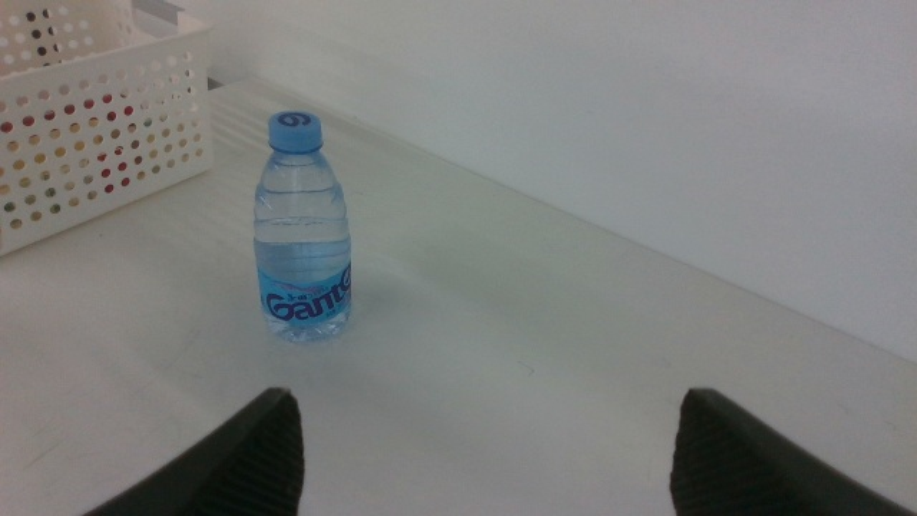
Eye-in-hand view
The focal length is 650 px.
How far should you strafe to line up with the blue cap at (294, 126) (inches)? left 4.1 inches
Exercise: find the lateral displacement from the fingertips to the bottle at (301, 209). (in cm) left 10.6 centimetres
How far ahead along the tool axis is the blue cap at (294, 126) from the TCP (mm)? approximately 286 millimetres
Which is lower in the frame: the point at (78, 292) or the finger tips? the finger tips
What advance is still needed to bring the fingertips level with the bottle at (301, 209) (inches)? approximately 11.5 inches
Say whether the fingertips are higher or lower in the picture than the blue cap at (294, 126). lower
